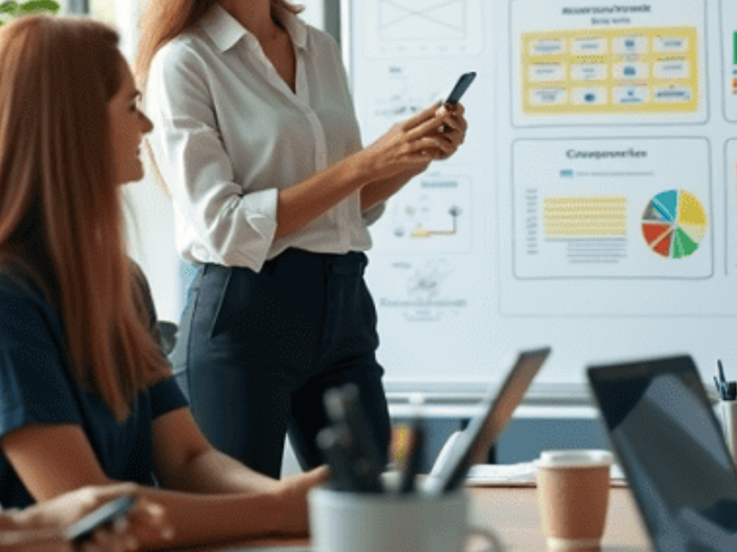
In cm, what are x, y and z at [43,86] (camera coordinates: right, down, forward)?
(-37, -22, 205)

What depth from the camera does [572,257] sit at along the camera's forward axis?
4480 mm

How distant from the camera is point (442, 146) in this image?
3037mm

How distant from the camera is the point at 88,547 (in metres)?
1.51

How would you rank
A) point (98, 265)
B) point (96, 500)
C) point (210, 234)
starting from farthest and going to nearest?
point (210, 234) > point (98, 265) > point (96, 500)

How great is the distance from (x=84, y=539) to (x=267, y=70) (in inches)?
69.1

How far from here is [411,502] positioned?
125cm

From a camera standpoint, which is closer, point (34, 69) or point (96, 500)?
point (96, 500)

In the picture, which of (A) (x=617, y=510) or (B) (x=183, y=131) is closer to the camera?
(A) (x=617, y=510)

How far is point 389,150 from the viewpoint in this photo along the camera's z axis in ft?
9.80

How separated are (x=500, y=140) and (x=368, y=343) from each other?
1.43 m

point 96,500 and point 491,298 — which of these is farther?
point 491,298

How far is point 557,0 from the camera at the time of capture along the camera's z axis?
14.6 feet

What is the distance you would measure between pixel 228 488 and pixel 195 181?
1017 mm

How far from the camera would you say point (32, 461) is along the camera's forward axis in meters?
1.89

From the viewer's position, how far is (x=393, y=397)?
463 centimetres

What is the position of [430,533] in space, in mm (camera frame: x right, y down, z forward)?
(44, 181, 1262)

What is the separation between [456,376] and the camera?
4586 millimetres

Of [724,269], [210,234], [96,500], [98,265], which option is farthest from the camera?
[724,269]

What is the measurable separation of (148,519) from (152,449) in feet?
2.09

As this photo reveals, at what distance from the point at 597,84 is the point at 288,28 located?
4.50 feet

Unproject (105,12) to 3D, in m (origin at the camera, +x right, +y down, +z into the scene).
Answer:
(-0.74, -0.75, 5.07)

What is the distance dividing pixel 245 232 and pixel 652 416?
1571 millimetres
